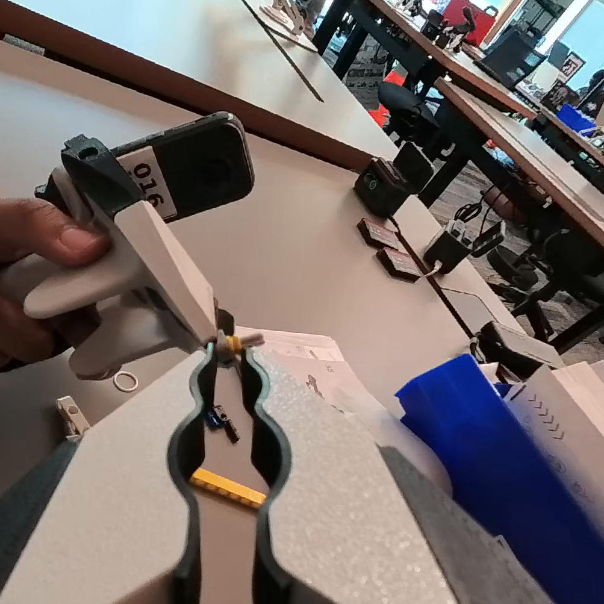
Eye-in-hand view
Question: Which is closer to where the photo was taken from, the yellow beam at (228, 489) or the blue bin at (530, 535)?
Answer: The yellow beam is closer to the camera.

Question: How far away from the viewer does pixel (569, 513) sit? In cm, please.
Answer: I'd estimate 30.7 cm.

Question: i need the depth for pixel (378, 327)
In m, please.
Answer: Roughly 0.559 m from the viewpoint.

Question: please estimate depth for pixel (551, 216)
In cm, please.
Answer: 203.2 cm.

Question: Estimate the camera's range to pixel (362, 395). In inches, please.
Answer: The depth is 17.0 in.

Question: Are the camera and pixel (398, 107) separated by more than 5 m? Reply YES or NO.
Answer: NO.

